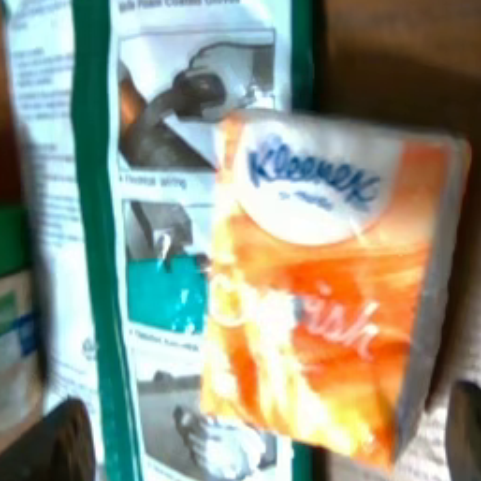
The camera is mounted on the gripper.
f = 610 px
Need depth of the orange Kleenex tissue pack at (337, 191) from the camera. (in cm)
about 12.6 centimeters
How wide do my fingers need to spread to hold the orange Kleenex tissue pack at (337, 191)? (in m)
about 0.053 meters
